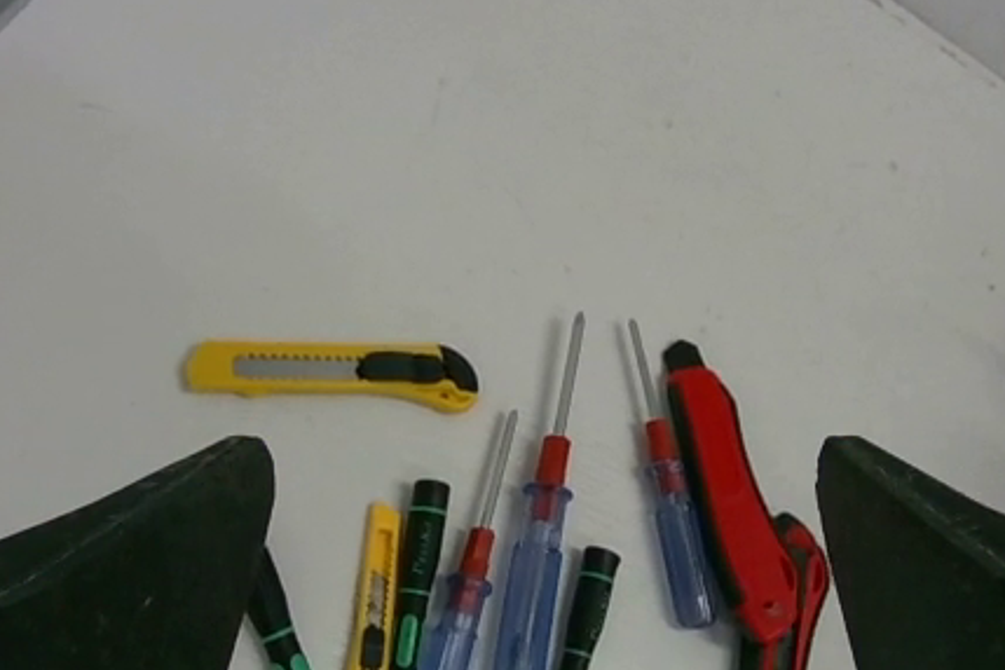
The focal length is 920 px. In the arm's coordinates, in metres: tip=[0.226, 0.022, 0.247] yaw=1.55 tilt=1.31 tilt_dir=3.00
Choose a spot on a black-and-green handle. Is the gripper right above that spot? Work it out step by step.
Black-and-green handle: pixel (418, 563)
Spot straight below the gripper: (306, 624)
Gap right in the image ≈ 0.040 m
Gap up in the image ≈ 0.025 m
Image right, in the arm's axes = (cos(yaw), sin(yaw)) = (cos(1.55), sin(1.55)) = (0.021, 1.000)
Image up, in the arm's axes = (-sin(yaw), cos(yaw)) = (-1.000, 0.021)
Move = gap right × image right + gap up × image up = 0.040 × (0.021, 1.000) + 0.025 × (-1.000, 0.021) = (-0.024, 0.041) m
Target = tip + move = (0.226, 0.022) + (-0.024, 0.041) = (0.202, 0.063) m
Length of the move = √((-0.024)² + 0.041²) = 0.048 m
Lined up (within 0.02 m)? 0.048 ≥ 0.02, so no
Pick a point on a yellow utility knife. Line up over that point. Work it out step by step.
Yellow utility knife: pixel (427, 375)
Spot straight below the gripper: (306, 624)
Gap right in the image ≈ 0.040 m
Gap up in the image ≈ 0.109 m
Image right, in the arm's axes = (cos(yaw), sin(yaw)) = (cos(1.55), sin(1.55)) = (0.021, 1.000)
Image up, in the arm's axes = (-sin(yaw), cos(yaw)) = (-1.000, 0.021)
Move = gap right × image right + gap up × image up = 0.040 × (0.021, 1.000) + 0.109 × (-1.000, 0.021) = (-0.108, 0.042) m
Target = tip + move = (0.226, 0.022) + (-0.108, 0.042) = (0.118, 0.064) m
Length of the move = √((-0.108)² + 0.042²) = 0.116 m
Lined up before the move (within 0.02 m)? 0.116 ≥ 0.02, so no
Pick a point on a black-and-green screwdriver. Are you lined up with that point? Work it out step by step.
Black-and-green screwdriver: pixel (600, 563)
Spot straight below the gripper: (306, 624)
Gap right in the image ≈ 0.125 m
Gap up in the image ≈ 0.031 m
Image right, in the arm's axes = (cos(yaw), sin(yaw)) = (cos(1.55), sin(1.55)) = (0.021, 1.000)
Image up, in the arm's axes = (-sin(yaw), cos(yaw)) = (-1.000, 0.021)
Move = gap right × image right + gap up × image up = 0.125 × (0.021, 1.000) + 0.031 × (-1.000, 0.021) = (-0.028, 0.126) m
Target = tip + move = (0.226, 0.022) + (-0.028, 0.126) = (0.198, 0.148) m
Length of the move = √((-0.028)² + 0.126²) = 0.129 m
Lined up (within 0.02 m)? 0.129 ≥ 0.02, so no
